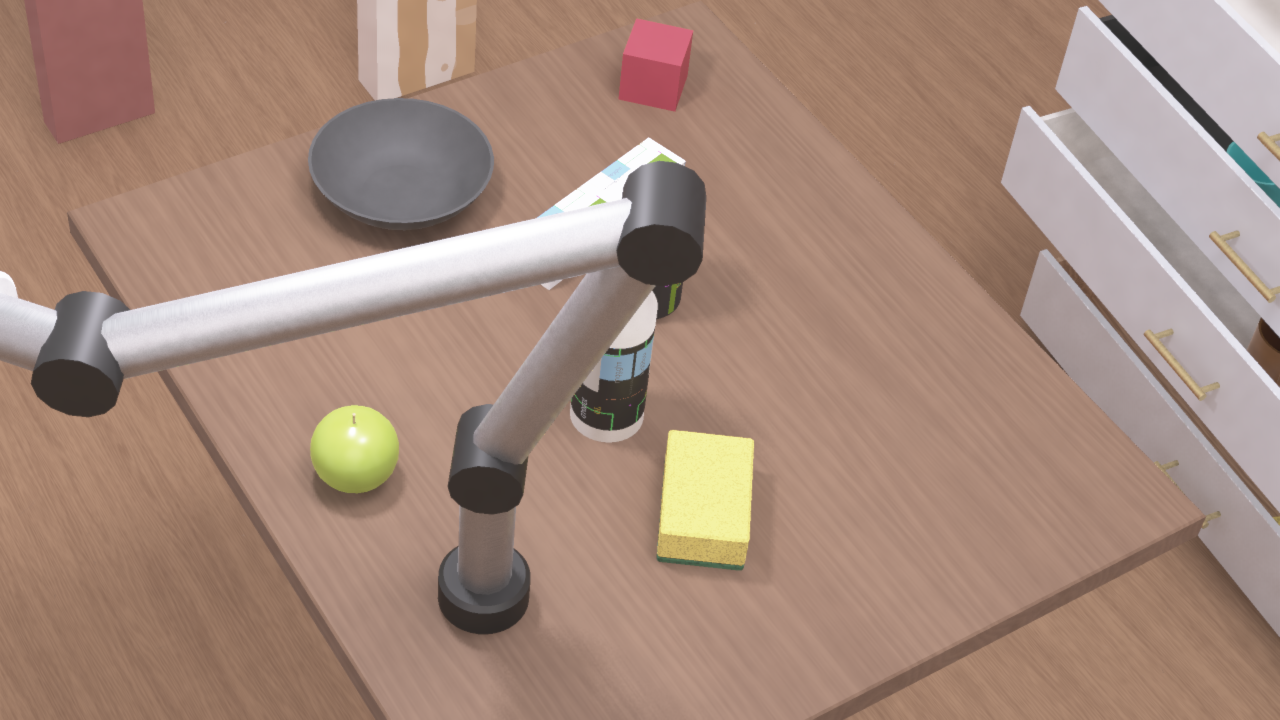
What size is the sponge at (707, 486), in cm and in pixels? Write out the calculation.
Physical size ≈ 11.2 cm
Endpoints: (701, 566), (712, 434)
Apparent size = √((712 − 701)² + (566 − 434)²) = 132 px
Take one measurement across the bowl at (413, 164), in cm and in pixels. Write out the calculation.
Physical size ≈ 16.6 cm
Endpoints: (309, 164), (493, 164)
Apparent size = 493 − 309 = 184 px
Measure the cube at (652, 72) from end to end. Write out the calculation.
Physical size ≈ 8.0 cm
Endpoints: (646, 105), (663, 24)
Apparent size = √((663 − 646)² + (105 − 24)²) = 83 px
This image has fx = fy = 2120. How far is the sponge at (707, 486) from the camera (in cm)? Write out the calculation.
Depth = focal length × physical size ÷ apparent size = 2120 × 11.2 ÷ 132 = 179.9 cm
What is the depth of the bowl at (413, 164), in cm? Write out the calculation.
Depth = focal length × physical size ÷ apparent size = 2120 × 16.6 ÷ 184 = 191.3 cm
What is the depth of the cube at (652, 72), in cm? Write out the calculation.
Depth = focal length × physical size ÷ apparent size = 2120 × 8.0 ÷ 83 = 204.3 cm
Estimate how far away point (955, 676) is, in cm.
270.5
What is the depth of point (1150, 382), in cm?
287.8
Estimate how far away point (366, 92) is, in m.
3.374
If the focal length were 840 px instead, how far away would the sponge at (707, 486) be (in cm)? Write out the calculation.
Depth = focal length × physical size ÷ apparent size = 840 × 11.2 ÷ 132 = 71.3 cm
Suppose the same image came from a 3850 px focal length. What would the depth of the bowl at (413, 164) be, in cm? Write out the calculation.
Depth = focal length × physical size ÷ apparent size = 3850 × 16.6 ÷ 184 = 347.3 cm
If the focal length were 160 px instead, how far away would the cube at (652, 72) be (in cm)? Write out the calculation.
Depth = focal length × physical size ÷ apparent size = 160 × 8.0 ÷ 83 = 15.4 cm
